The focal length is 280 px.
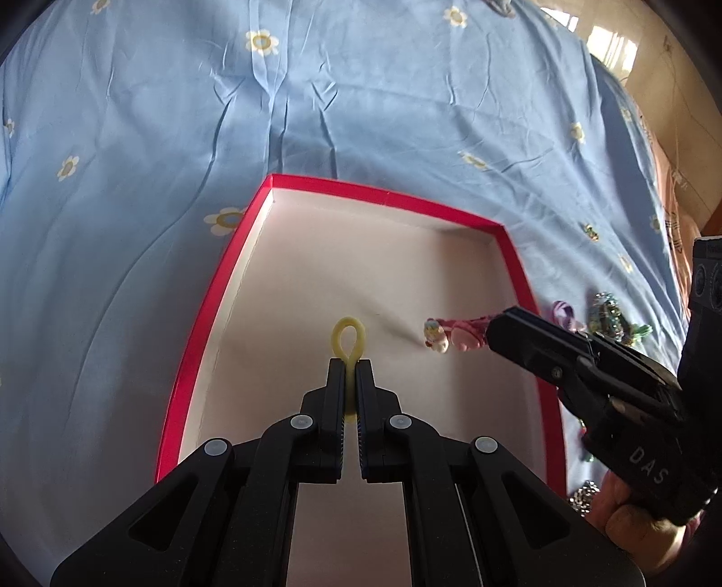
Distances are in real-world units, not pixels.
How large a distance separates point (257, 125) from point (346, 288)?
25.2 centimetres

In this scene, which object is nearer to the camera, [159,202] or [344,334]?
[344,334]

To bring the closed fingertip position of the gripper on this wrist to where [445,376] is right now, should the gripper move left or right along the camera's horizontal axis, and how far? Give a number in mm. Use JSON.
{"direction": "right", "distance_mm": 60}

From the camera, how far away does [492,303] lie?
7.72 inches

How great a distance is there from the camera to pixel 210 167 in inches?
10.07

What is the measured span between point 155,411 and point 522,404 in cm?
22.4

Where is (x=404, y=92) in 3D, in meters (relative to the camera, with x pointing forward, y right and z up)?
(0.315, 0.081, 0.292)

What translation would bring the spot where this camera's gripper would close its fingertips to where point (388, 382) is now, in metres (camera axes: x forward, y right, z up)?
(0.021, 0.023, -0.014)

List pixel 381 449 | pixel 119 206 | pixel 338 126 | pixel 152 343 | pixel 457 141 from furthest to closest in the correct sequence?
pixel 457 141 → pixel 338 126 → pixel 119 206 → pixel 152 343 → pixel 381 449

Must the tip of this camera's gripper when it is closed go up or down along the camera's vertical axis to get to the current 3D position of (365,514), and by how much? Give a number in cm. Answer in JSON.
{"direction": "down", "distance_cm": 7.4}

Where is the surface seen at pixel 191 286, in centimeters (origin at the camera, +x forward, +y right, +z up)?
(15.8, -10.0, 0.7)

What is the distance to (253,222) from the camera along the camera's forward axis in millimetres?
183

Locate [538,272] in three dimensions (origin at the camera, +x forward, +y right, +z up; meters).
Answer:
(0.227, 0.187, 0.023)

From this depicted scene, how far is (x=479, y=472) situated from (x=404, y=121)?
390 millimetres

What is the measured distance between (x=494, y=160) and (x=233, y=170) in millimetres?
345

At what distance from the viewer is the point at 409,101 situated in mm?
320

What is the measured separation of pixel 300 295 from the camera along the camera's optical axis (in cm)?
17.4

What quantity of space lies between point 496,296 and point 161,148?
1.304 feet

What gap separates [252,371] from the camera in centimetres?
14.1

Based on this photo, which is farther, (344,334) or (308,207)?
(308,207)

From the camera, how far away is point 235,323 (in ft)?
0.508

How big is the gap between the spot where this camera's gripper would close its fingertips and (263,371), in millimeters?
47

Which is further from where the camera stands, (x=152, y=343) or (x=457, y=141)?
(x=457, y=141)

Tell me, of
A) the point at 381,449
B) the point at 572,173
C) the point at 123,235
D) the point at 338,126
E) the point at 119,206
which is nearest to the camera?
the point at 381,449

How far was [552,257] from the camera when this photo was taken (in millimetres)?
237

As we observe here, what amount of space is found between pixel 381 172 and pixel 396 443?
0.797 ft

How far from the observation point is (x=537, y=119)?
0.340m
